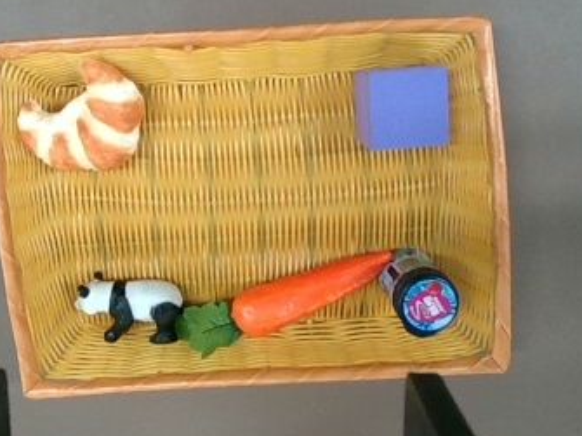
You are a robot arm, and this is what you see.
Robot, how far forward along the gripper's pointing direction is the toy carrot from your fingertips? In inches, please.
15.6 inches
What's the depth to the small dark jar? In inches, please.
20.0 inches
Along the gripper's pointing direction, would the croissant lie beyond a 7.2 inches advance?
yes
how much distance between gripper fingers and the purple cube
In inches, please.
15.3 inches
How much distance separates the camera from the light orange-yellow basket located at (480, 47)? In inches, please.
20.4 inches
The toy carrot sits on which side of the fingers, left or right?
right
